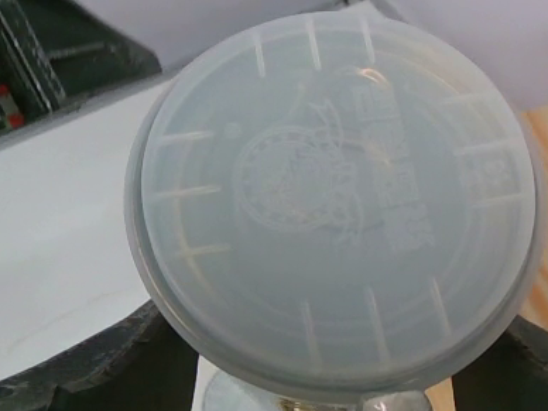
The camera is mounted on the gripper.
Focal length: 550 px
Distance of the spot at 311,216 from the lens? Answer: 8.6cm from the camera.
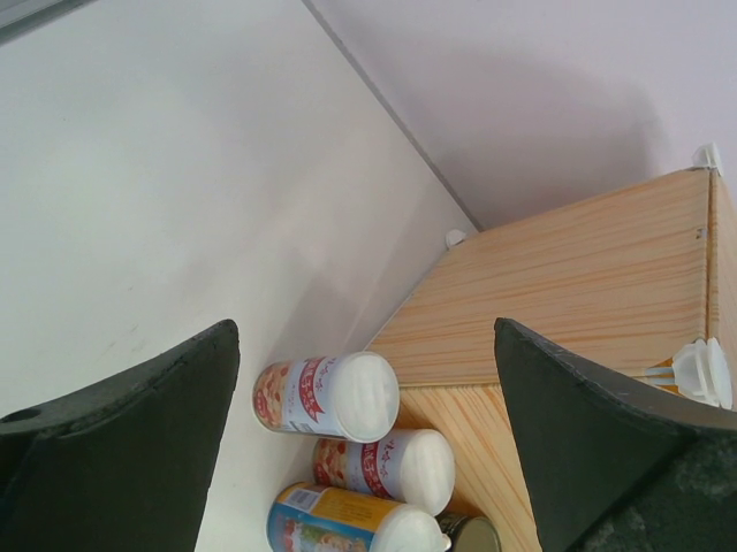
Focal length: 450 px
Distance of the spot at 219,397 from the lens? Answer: 12.9cm from the camera.
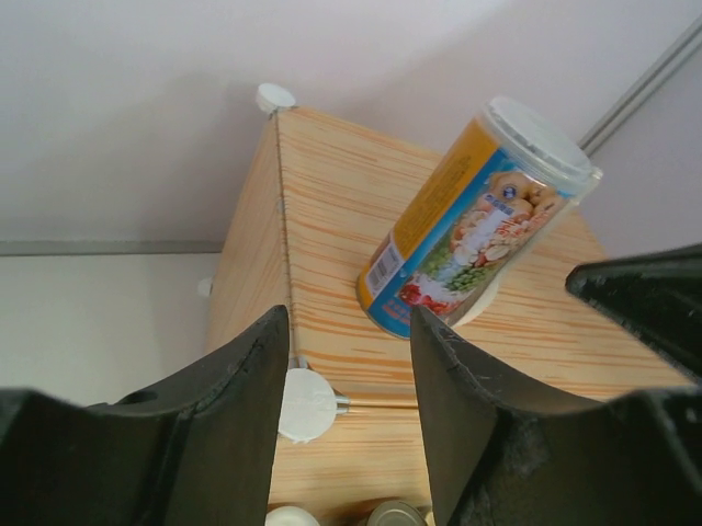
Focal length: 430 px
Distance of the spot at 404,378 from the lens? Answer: 26.1cm from the camera.
